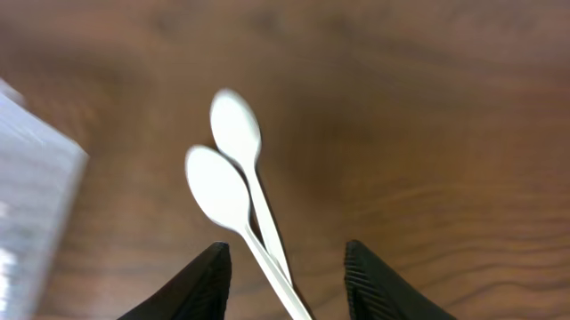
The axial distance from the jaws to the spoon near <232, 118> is 6.4 in.
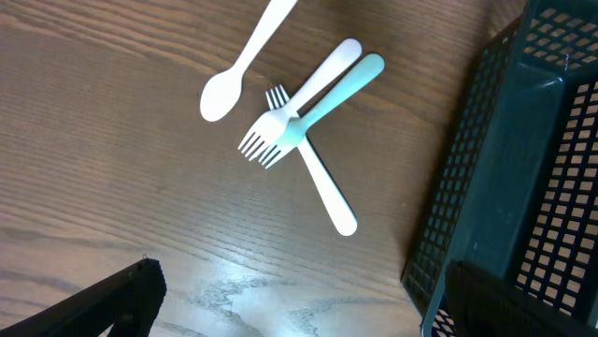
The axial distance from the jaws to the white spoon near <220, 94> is 8.9 in.
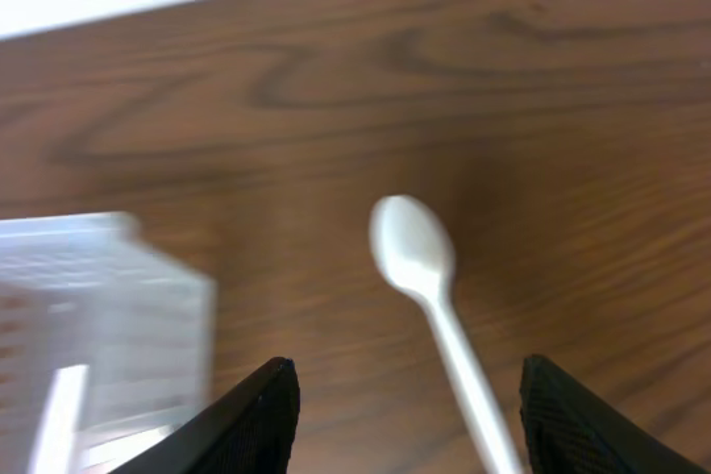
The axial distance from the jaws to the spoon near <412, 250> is 5.6 in.
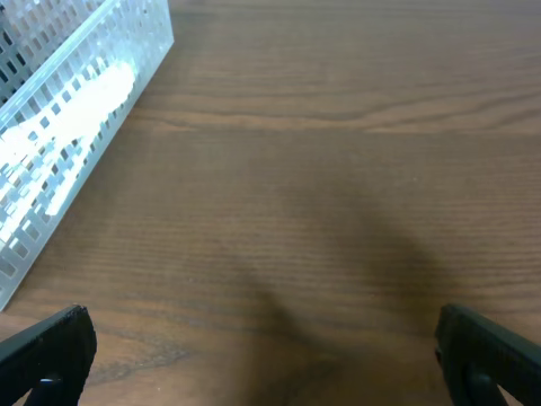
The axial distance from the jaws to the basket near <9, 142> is 5.1 in.
